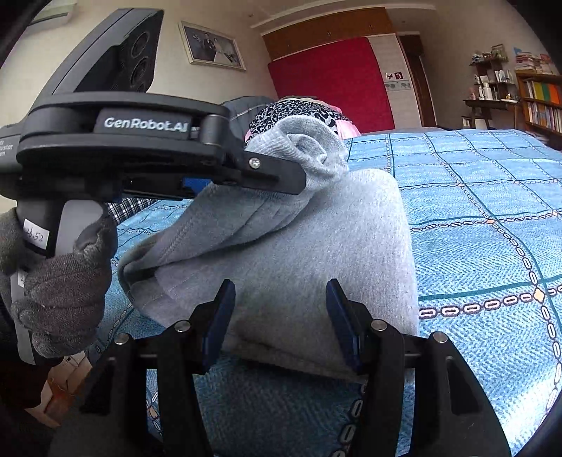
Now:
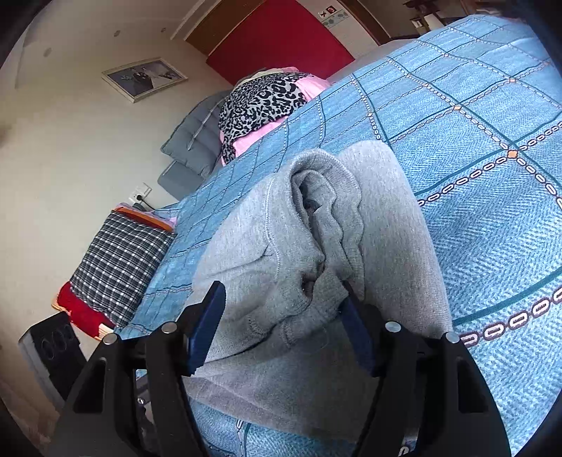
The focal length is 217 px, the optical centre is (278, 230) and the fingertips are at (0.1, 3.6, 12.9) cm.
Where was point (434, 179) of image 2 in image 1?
[422, 220]
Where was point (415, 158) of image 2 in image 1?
[411, 204]
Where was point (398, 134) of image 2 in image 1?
[405, 186]
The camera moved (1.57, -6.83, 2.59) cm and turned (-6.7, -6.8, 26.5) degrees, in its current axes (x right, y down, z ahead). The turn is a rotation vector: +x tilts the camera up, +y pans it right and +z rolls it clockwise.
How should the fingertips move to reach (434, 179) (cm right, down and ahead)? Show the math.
Same point in image 1: (422, 220)
Lens distortion: too large to triangulate
Depth ≈ 16.4 cm
Right of the camera ≈ 15.0 cm
Down from the camera ≈ -4.9 cm
From the fingertips = (right, down, depth) − fingertips = (15.0, -4.9, 16.4) − (0.1, 3.6, 12.9) = (14.9, -8.5, 3.5) cm
Between the fingers? no
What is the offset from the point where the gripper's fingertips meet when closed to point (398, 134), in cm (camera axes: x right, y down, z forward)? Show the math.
Same point in image 1: (405, 186)
Lens distortion: significant, but it mostly cancels in the depth
Corrected for the turn = (405, 186) rotated by (6.7, 6.8, -26.5) degrees = (404, 89)
Disparity in y = 89 − 134 = -45 px
Pixels from centre = 89 − 230 = -141 px
Depth = (focal length × move down − pixels from centre × move ahead) / disparity = (217 × (-6.83) − (-141) × 2.59) / (-45) = (-1482.11 − (-365.19)) / (-45) = -1116.92 / (-45) = 24.8 cm
Right of the camera ≈ 16.8 cm
Down from the camera ≈ -13.4 cm
From the fingertips = (right, down, depth) − fingertips = (16.8, -13.4, 24.8) − (0.1, 3.6, 12.9) = (16.7, -17.0, 11.9) cm
Between the fingers? no
